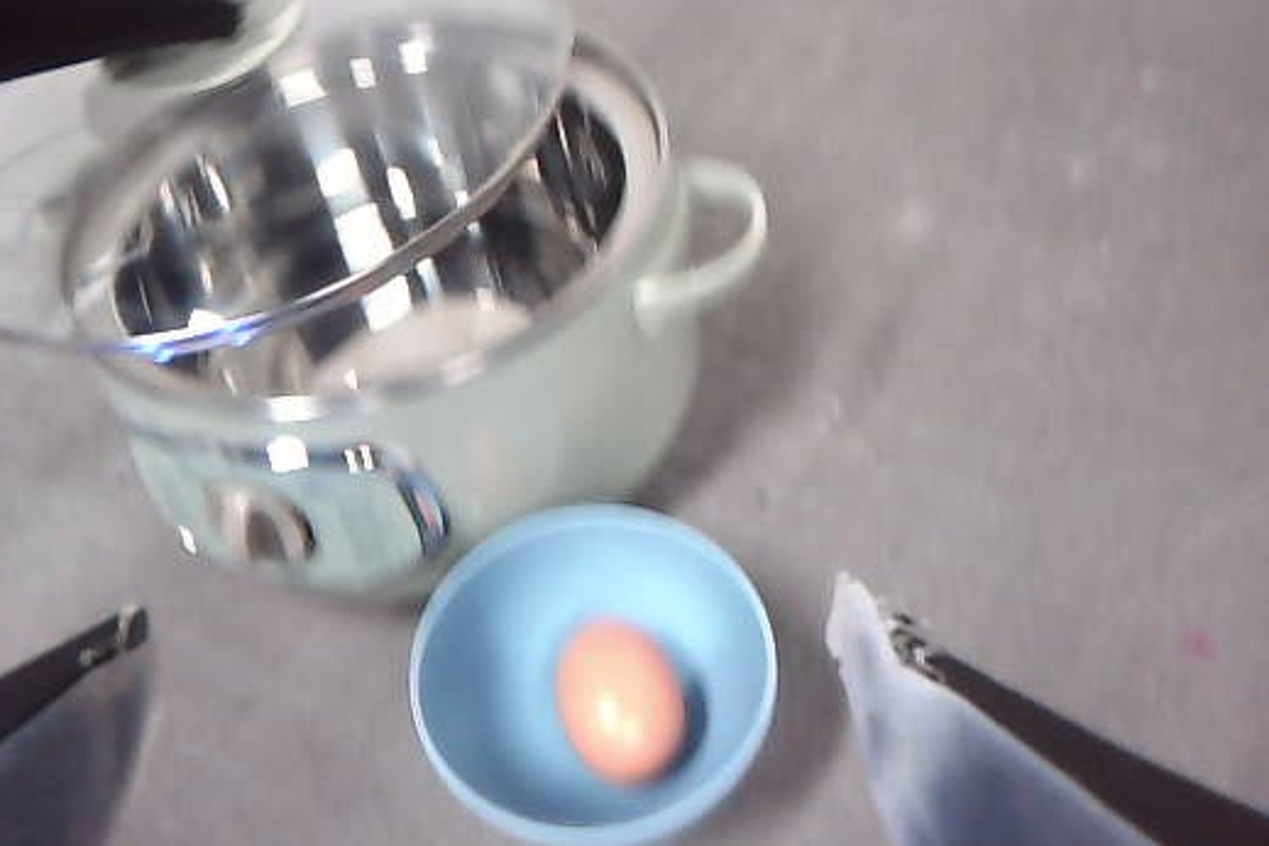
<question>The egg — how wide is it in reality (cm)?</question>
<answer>4.3</answer>
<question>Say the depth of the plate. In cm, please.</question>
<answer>39.6</answer>
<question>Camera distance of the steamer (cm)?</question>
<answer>35.4</answer>
